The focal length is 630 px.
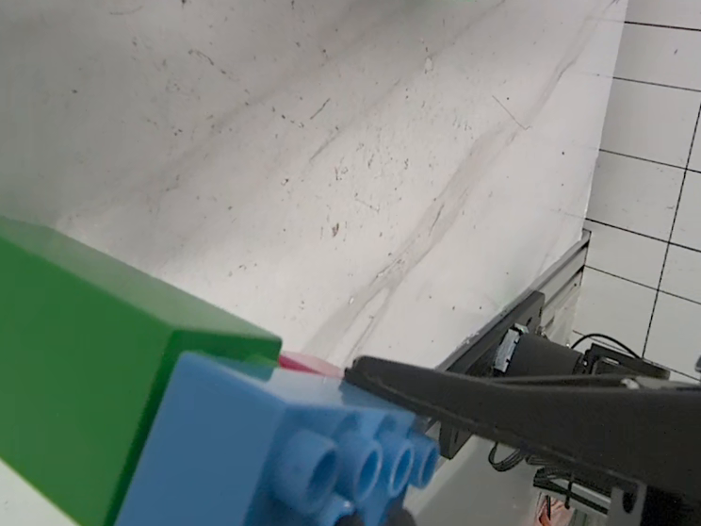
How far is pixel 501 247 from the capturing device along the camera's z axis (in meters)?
0.497

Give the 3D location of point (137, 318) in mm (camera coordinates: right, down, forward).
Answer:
(-34, 8, 103)

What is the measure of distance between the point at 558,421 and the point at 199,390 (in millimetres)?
72

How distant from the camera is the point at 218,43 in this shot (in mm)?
189

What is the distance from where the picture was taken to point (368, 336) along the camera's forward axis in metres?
0.337

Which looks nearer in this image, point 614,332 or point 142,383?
point 142,383

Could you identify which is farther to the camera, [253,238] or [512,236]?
[512,236]

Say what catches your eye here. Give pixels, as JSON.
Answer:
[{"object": "pink cube", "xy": [304, 361]}]

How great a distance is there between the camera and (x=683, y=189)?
0.707 metres

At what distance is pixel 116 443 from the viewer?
0.333 ft

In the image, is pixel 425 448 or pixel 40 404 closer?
pixel 40 404

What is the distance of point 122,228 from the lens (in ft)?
0.589

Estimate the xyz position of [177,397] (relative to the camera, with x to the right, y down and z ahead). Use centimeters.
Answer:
(-2.5, 1.7, 9.4)

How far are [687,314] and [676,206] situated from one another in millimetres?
117

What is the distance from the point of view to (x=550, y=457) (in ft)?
0.423

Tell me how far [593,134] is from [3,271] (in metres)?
0.649

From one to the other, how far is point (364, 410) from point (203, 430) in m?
0.029

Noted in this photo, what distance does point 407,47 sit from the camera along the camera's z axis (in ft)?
0.944
